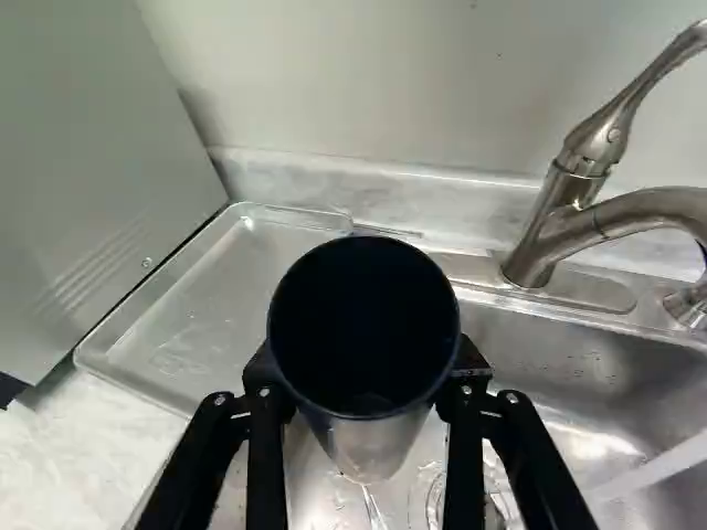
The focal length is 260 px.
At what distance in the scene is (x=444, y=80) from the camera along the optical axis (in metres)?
0.289

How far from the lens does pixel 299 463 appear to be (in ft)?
1.194

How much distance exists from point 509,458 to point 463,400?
2.9 centimetres

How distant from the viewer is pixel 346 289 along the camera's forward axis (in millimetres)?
146

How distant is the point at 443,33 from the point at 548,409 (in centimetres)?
49.9

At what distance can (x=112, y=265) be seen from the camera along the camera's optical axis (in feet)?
0.975

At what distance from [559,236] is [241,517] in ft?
1.275

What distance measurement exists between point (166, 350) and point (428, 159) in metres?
0.404

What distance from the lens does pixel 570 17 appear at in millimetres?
225

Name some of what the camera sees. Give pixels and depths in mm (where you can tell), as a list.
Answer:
- faucet (552,220): 244 mm
- clear shallow tray (193,332)
- dark cup (365,325): 164 mm

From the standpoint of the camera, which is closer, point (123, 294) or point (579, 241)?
point (579, 241)

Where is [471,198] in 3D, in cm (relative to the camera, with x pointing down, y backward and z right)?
(-10.6, -35.4, 14.6)

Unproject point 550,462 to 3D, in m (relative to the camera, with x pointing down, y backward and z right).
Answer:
(0.066, -0.089, 0.065)

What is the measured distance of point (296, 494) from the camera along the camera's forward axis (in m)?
0.351

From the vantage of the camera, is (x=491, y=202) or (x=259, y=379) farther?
(x=491, y=202)

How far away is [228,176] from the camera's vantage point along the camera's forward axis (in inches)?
17.55

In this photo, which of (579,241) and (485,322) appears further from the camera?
(485,322)

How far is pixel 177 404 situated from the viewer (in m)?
0.249
